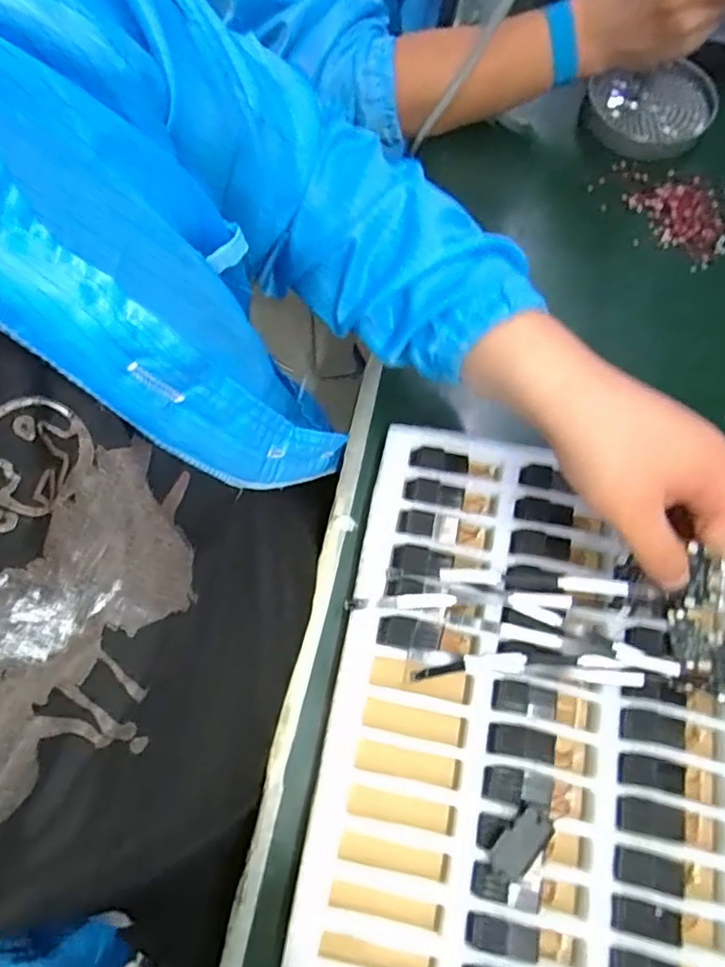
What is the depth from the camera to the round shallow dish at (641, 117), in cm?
55.4
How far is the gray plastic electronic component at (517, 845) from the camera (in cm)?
33.3
